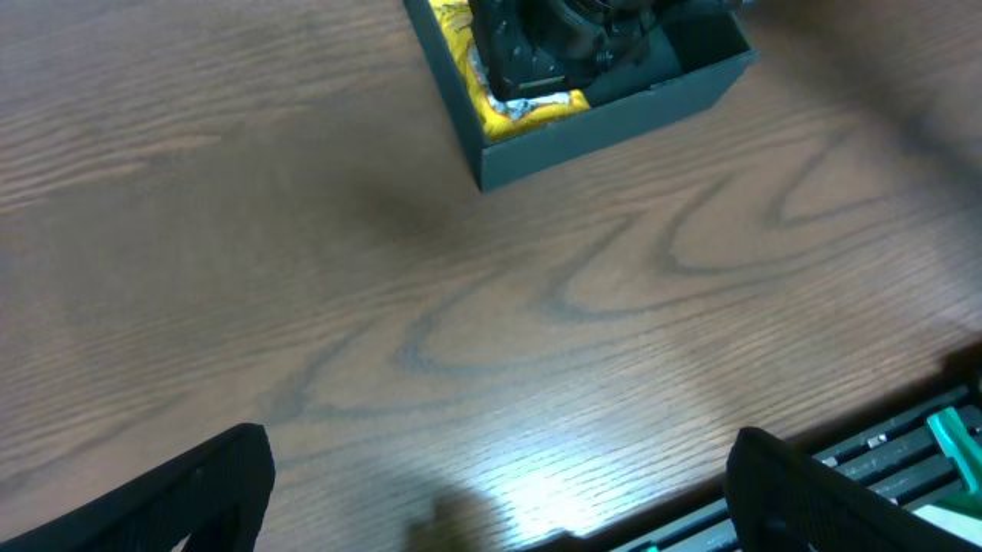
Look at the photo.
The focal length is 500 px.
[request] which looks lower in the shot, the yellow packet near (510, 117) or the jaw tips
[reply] The jaw tips
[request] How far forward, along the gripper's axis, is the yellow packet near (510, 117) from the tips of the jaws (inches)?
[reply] 10.6 inches
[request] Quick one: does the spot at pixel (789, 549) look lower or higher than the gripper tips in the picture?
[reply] Lower
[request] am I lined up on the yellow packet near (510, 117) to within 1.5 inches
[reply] Yes
